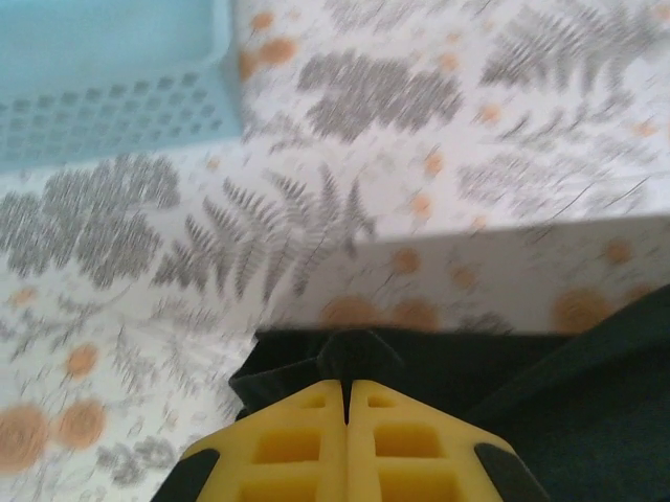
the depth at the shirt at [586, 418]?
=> 209 mm or so.
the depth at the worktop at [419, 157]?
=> 300 mm or so.
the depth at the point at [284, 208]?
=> 292 mm or so.
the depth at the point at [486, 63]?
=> 326 mm or so.
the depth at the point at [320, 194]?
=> 294 mm or so.
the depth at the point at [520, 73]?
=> 321 mm or so.
